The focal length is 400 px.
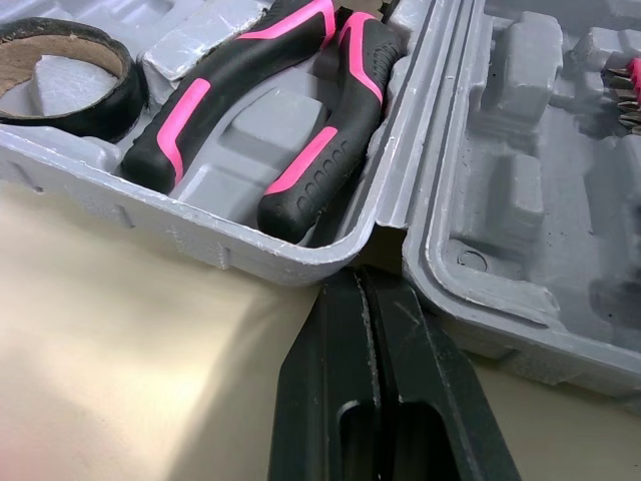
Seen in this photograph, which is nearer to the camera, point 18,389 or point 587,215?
point 18,389

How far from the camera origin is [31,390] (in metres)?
0.084

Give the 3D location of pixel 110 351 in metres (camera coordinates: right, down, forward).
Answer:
(-0.048, 0.024, 0.090)

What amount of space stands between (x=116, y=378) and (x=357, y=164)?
2.90 inches

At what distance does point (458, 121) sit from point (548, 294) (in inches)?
1.89

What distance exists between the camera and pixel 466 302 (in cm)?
7.3

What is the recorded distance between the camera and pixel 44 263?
100 mm

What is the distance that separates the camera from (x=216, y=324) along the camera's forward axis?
9.5 centimetres

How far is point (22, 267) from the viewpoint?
0.324ft

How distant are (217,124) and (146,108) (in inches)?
1.07

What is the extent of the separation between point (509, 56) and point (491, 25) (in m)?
0.014

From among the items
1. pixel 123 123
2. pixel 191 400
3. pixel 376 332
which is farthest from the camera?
pixel 123 123

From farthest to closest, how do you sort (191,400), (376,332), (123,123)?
(123,123) → (191,400) → (376,332)

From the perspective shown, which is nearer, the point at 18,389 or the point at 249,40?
the point at 18,389

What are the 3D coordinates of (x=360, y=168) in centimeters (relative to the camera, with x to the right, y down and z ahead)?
(0.9, -1.9, 10.0)

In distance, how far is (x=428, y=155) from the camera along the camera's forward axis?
0.297 ft

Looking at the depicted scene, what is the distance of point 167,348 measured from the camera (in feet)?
0.299

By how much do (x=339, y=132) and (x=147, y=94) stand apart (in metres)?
0.062

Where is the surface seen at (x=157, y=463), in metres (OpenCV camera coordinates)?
(-0.033, 0.044, 0.079)

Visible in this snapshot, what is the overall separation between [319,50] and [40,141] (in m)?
0.090

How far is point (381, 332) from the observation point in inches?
2.53

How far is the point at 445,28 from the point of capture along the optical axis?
12.6 cm

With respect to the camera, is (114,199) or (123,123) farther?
(123,123)
